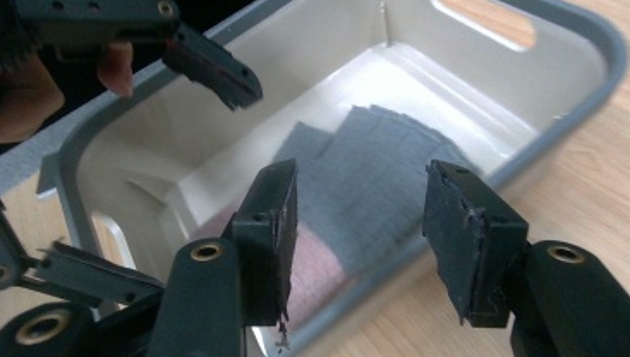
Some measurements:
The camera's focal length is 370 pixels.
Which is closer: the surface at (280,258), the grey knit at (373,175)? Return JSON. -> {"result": "surface at (280,258)"}
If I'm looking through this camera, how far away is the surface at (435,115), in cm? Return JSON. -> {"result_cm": 27.0}
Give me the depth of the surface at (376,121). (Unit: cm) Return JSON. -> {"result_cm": 25.4}
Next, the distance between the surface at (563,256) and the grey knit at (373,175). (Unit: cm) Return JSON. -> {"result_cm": 16.4}
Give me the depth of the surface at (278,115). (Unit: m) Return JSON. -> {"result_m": 0.310}
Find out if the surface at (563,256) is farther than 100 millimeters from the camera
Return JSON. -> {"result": false}
